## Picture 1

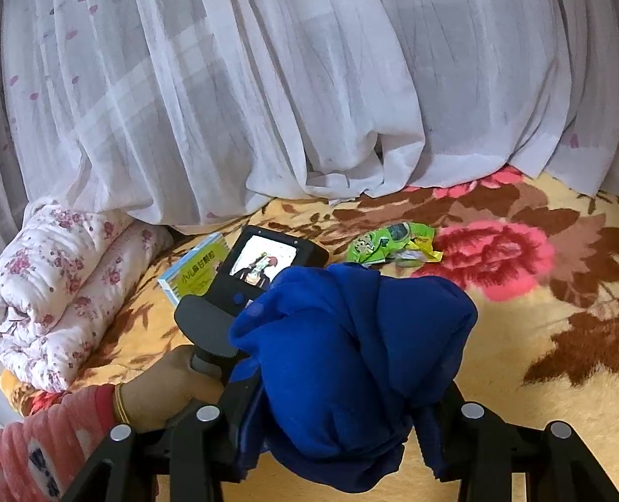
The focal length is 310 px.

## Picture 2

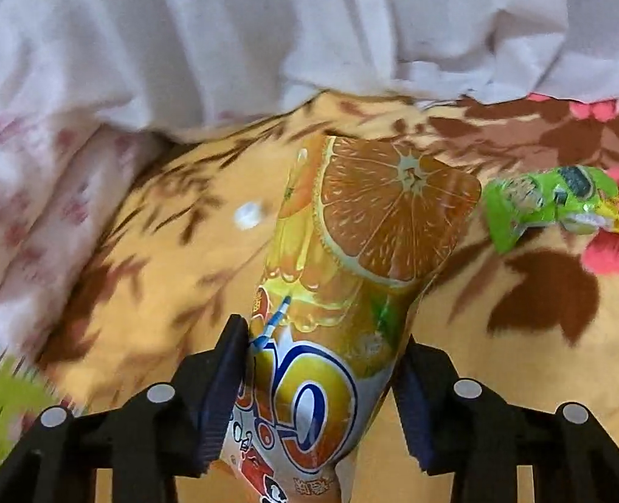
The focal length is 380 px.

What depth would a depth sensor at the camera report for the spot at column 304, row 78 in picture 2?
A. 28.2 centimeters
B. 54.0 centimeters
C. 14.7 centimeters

B.

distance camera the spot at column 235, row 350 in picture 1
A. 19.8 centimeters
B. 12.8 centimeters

A.

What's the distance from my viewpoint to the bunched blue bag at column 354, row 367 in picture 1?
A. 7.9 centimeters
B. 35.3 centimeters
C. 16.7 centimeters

A.

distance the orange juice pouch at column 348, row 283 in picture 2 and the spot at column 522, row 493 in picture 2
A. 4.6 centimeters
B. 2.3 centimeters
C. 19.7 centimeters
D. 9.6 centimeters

C.

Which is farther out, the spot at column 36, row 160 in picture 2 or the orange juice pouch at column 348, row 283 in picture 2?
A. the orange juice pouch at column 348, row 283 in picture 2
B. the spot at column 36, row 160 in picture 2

B.

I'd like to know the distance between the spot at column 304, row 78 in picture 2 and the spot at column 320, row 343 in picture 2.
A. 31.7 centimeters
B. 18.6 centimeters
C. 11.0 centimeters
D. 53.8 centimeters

D.

